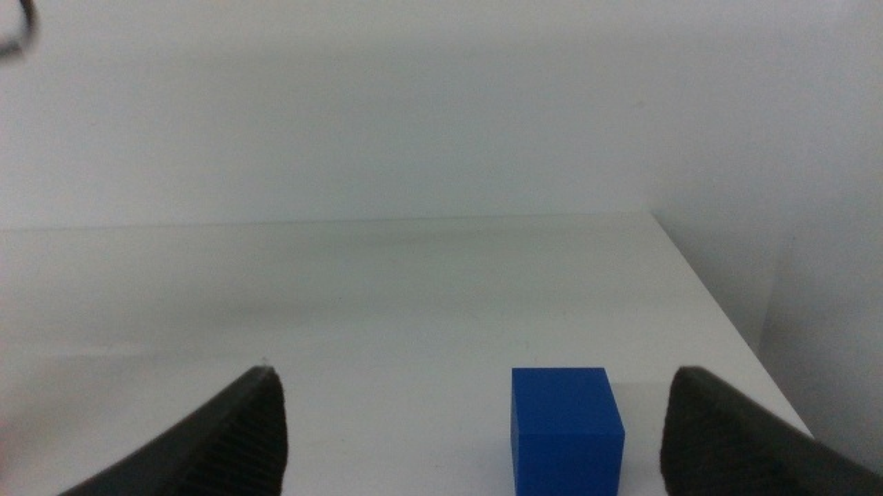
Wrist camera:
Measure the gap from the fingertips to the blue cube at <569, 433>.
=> 0.191m.
